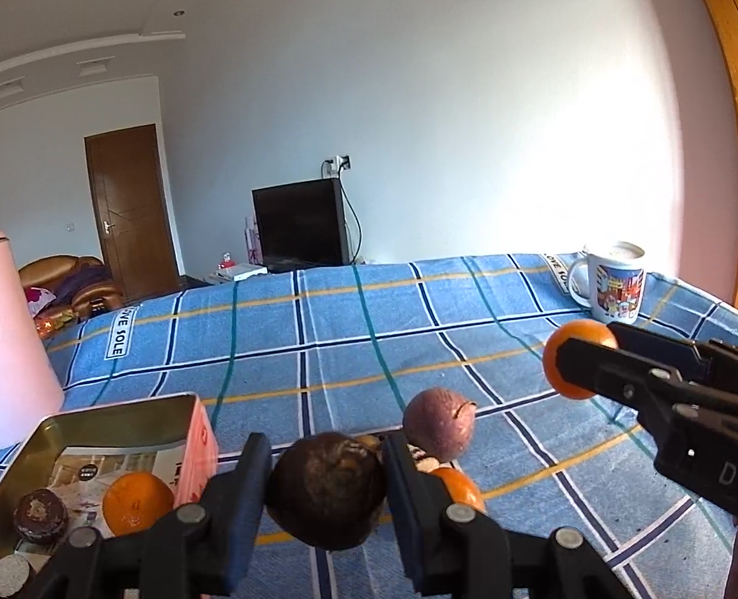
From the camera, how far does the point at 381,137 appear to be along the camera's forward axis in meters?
1.568

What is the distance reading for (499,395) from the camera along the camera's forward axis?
292 millimetres

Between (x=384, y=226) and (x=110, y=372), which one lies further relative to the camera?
(x=384, y=226)

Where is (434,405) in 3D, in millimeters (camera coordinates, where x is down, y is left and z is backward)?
(61, -39, -210)

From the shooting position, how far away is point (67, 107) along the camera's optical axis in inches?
104.40

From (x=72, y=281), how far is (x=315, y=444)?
11.961 ft

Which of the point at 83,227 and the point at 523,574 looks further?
the point at 83,227

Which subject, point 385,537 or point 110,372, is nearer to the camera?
point 385,537

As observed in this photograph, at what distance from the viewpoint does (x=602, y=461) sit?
19.8cm

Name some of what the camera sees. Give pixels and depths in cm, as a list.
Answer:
- purple fruit (439, 427): 20.1 cm
- tin (64, 427): 20.9 cm
- blue checked counter (457, 330): 41.8 cm

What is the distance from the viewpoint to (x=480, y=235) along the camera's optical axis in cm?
138.3

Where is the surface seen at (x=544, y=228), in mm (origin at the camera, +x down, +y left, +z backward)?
(-265, -623, -1191)

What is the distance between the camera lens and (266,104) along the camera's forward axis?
2.071 m

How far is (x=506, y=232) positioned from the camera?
1.302 meters

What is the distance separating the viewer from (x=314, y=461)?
0.335 ft

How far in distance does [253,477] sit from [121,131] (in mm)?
4653

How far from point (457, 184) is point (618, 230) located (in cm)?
64.2

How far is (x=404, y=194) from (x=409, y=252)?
10.16 inches
